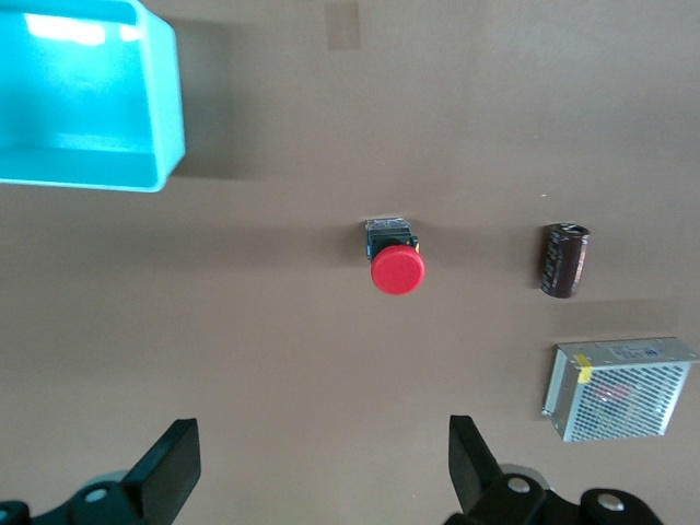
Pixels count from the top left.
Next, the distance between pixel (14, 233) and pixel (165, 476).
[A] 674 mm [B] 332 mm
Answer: B
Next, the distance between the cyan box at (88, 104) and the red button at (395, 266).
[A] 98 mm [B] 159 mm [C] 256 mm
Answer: C
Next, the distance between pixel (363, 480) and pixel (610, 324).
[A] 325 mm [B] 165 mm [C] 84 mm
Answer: A
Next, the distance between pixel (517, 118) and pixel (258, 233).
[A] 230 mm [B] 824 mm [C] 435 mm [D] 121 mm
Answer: A
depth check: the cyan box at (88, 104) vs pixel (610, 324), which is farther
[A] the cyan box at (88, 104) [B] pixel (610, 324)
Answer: B
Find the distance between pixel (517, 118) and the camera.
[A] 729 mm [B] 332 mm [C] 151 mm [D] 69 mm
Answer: B
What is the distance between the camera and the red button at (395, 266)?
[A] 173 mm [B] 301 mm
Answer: B
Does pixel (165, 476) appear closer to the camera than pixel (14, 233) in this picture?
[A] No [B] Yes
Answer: B
